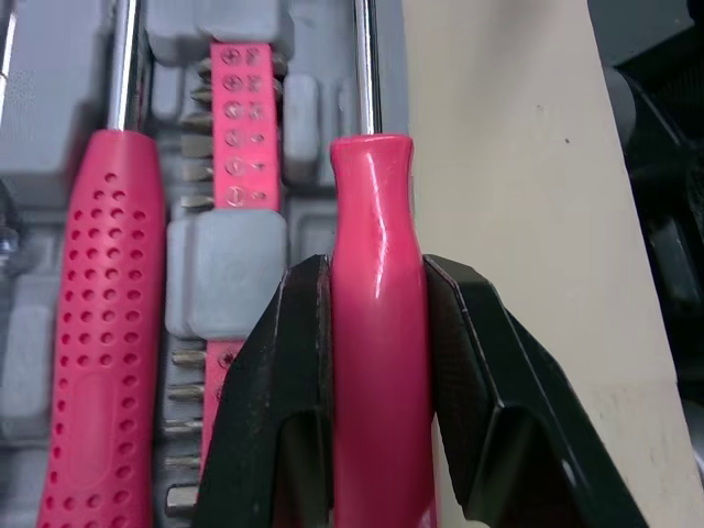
Input: Please tell me the depth of the point at <152, 351> as seen from the camera. Answer in inches.
Output: 3.6
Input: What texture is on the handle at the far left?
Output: rows of small round dimples
Input: From the camera, how far is the pink-handled screwdriver @ <374, 187> (inches)?
Output: 3.6
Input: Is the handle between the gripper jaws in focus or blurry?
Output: Focused
Input: Camera distance of the point at <36, 254> (inches)?
Output: 3.9
Input: What's the distance to the point at <315, 73> from the camera position (inches)?
Output: 4.5
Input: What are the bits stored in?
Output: They're in a grey molded tool case tray.
